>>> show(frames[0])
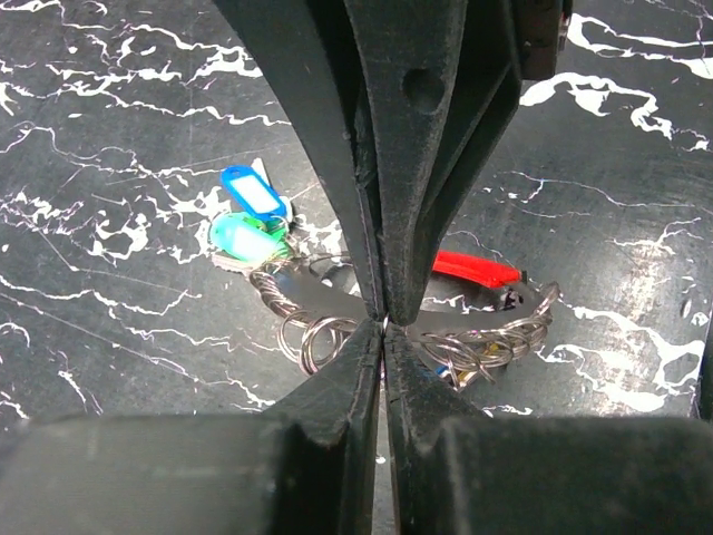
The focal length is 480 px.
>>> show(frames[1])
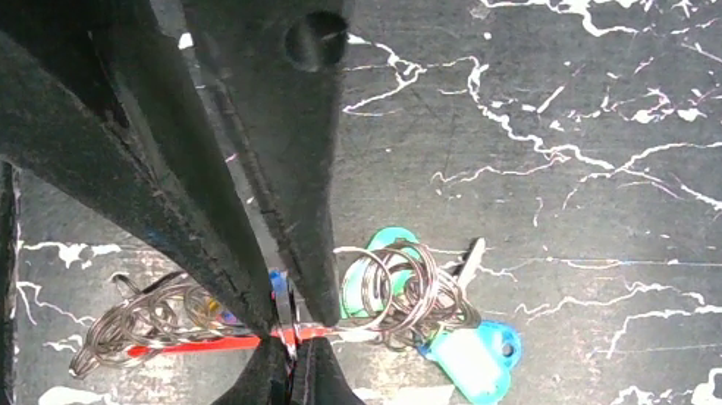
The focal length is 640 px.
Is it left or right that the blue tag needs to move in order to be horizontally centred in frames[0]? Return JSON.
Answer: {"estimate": "right"}
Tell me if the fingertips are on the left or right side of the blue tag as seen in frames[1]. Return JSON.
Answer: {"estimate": "left"}
